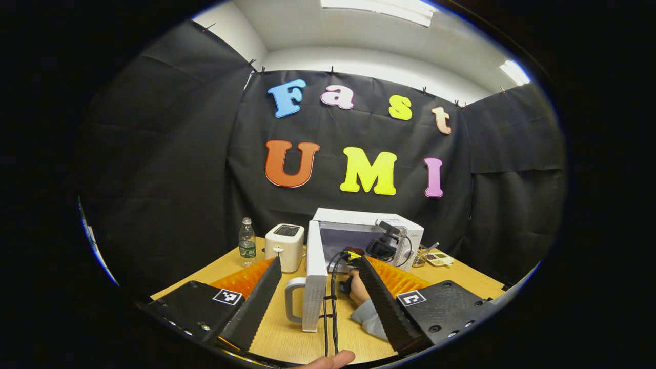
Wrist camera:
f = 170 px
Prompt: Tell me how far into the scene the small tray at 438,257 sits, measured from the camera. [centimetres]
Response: It's 63.1 centimetres away.

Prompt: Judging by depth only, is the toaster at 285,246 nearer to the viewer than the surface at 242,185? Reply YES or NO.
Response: YES

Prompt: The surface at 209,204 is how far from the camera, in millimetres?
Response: Depth: 711 millimetres.

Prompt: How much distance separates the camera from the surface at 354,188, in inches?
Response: The surface at 354,188 sits about 36.0 inches away.

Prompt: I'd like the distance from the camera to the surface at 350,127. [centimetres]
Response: It's about 93.9 centimetres away.

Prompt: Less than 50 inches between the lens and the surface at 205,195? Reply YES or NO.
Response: YES

